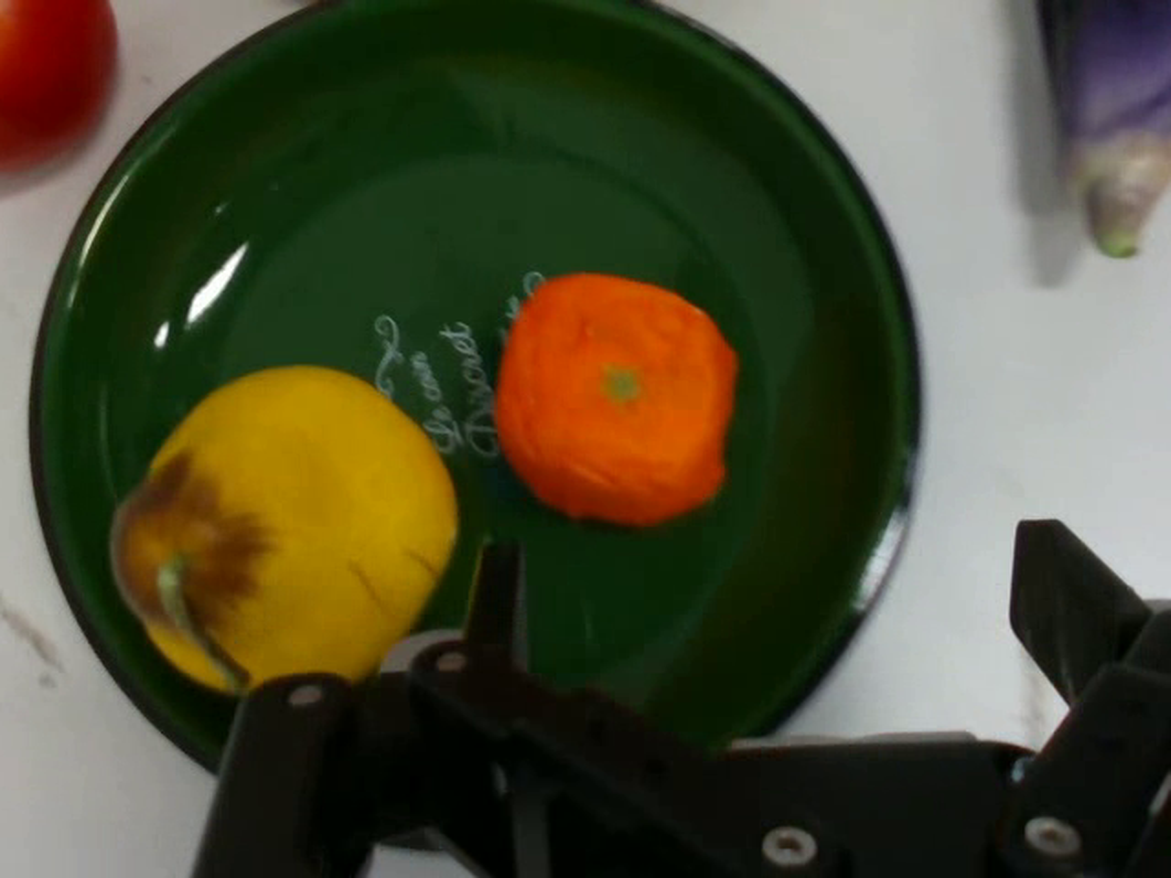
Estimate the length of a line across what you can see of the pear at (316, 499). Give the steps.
Physical size: about 7.4 cm
Edge pixels: (179, 671), (393, 404)
Apparent size = sqrt((393 - 179)^2 + (671 - 404)^2) = 342 px
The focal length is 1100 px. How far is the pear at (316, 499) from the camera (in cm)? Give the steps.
Distance = focal length * physical size / apparent size = 1100 * 7.4 / 342 = 23.8 cm
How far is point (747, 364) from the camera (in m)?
0.29
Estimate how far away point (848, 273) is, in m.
0.28
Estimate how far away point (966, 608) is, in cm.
28.1
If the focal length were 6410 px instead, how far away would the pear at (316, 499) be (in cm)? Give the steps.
Distance = focal length * physical size / apparent size = 6410 * 7.4 / 342 = 138.7 cm
